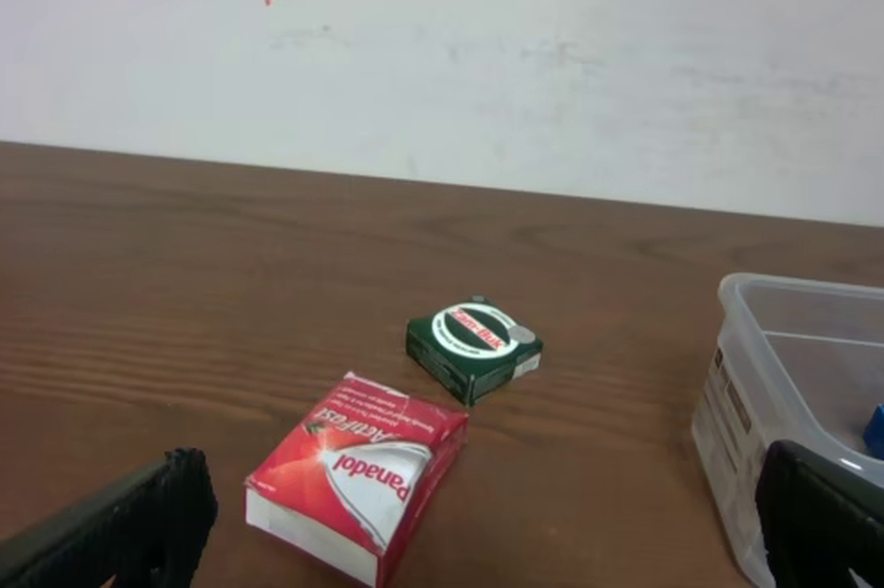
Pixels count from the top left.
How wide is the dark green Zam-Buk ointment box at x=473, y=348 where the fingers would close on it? To grasp the dark green Zam-Buk ointment box at x=473, y=348, the gripper must open about 61 mm.
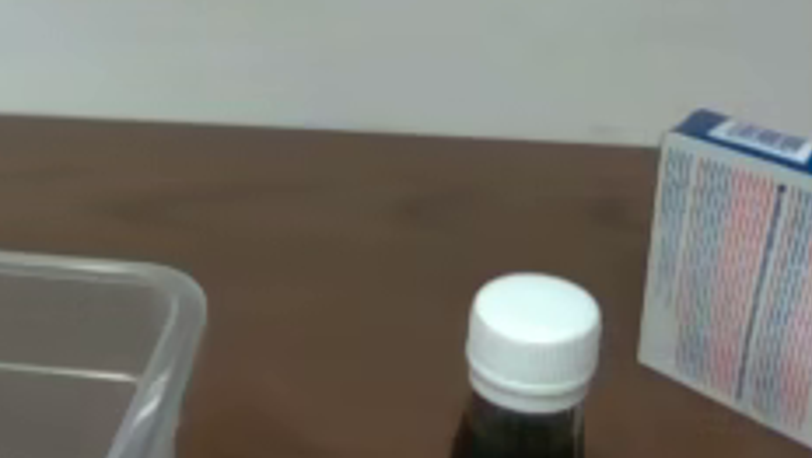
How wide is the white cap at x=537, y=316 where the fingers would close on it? To grasp the white cap at x=537, y=316, the gripper must open about 28 mm.
